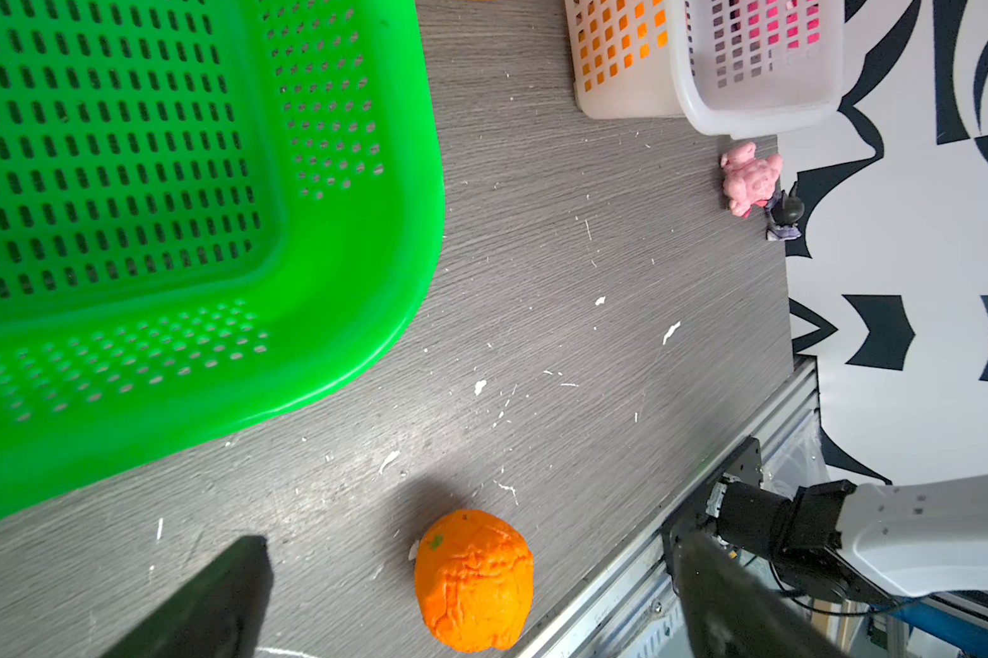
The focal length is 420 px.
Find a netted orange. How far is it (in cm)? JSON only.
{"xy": [475, 556], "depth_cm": 22.9}
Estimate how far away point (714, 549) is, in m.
0.085
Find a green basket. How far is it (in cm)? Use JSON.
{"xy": [146, 177], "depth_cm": 18.1}
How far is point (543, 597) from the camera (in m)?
0.336
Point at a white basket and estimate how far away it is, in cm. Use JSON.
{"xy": [723, 51], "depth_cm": 40.7}
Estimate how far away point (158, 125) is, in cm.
18.1
